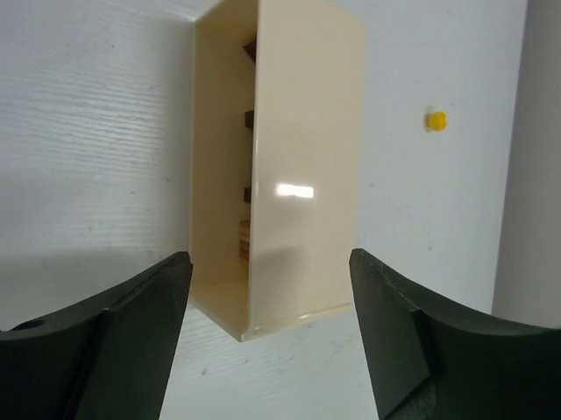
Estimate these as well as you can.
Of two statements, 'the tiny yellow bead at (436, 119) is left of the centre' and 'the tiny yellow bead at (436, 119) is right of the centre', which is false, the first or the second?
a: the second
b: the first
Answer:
b
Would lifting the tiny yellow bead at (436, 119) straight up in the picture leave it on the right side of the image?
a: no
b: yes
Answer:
b
